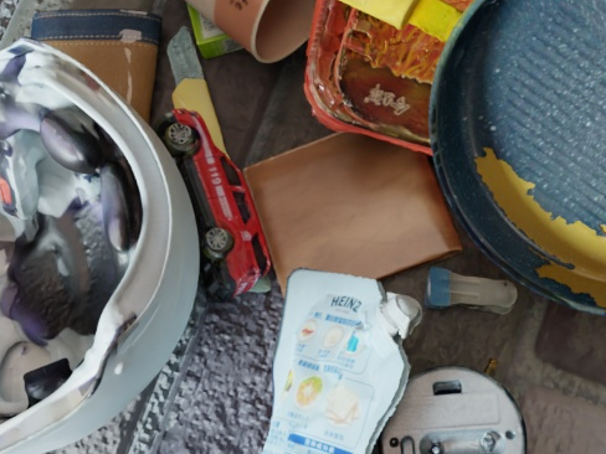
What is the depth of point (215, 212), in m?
0.666
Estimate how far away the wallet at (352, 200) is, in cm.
71.3
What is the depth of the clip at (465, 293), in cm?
69.1
